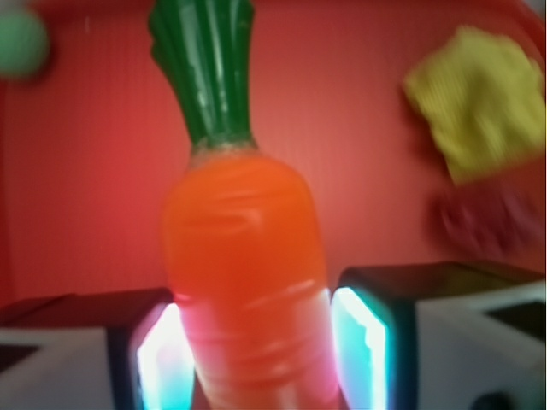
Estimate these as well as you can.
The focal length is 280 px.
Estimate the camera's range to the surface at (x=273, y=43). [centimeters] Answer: Close to 15.9 centimeters.
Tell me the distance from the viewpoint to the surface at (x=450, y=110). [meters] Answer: It's roughly 0.130 meters from the lens.
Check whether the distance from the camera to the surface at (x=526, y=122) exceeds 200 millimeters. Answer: No
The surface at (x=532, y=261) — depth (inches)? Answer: 5.9 inches.
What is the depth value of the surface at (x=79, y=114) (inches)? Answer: About 6.5 inches.
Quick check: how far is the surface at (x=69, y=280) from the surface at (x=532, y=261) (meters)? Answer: It's about 0.277 meters.
